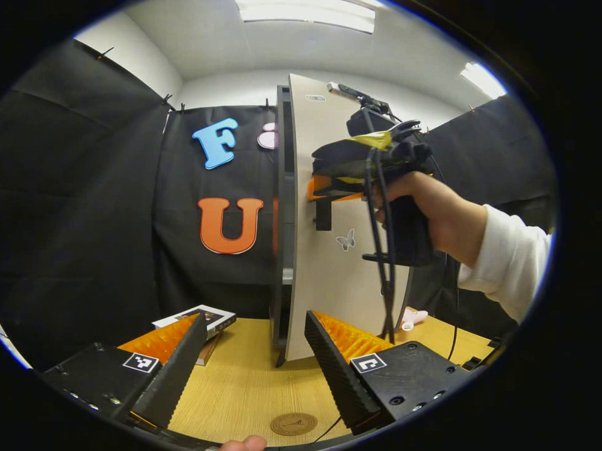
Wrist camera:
1. Nearer to camera: the spot at (278, 218), or the spot at (417, 313)?
The nearer one is the spot at (278, 218).
2. As seen in the photo, which lies farther from the camera: the spot at (102, 205) or the spot at (227, 101)?
The spot at (227, 101) is farther.
3. So is the spot at (239, 155) further from the camera than 500 mm, would you say? Return a boolean.
True
4. Given the spot at (385, 347) and the spot at (191, 232), return the one closer to the camera.
It's the spot at (385, 347).
5. Measure the spot at (417, 313) to the spot at (385, 347), straight line. Use mm.
Roughly 785 mm in a straight line.
